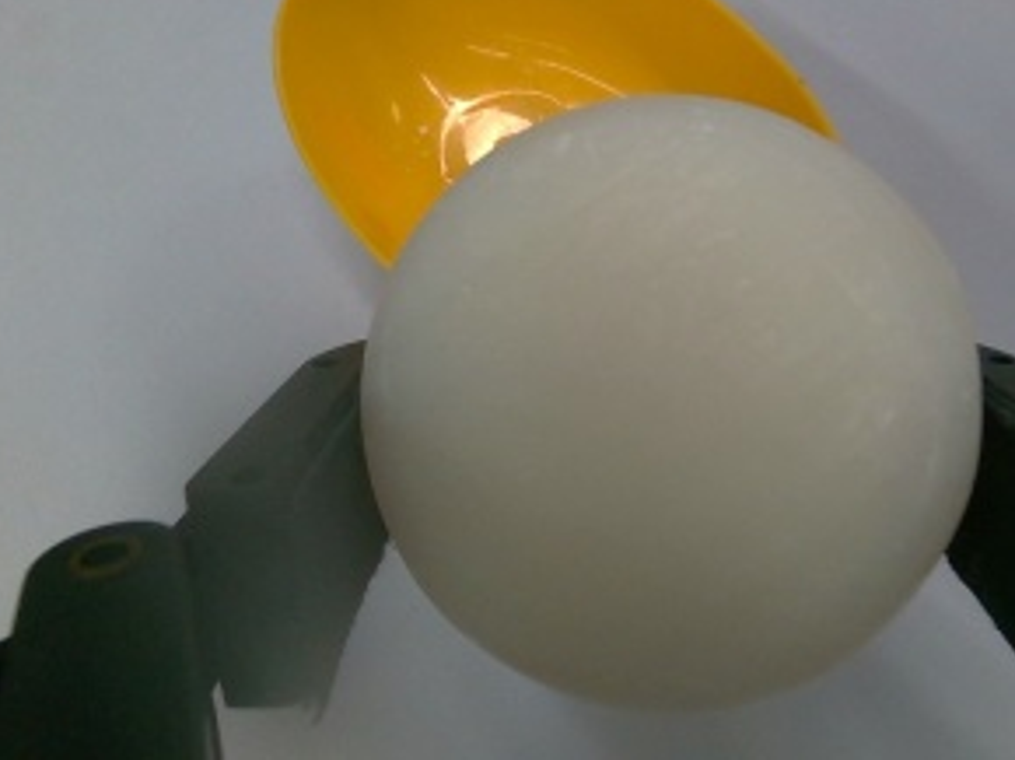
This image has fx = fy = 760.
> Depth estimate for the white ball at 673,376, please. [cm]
I'd estimate 6.8 centimetres.
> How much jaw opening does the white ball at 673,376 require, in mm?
About 62 millimetres.
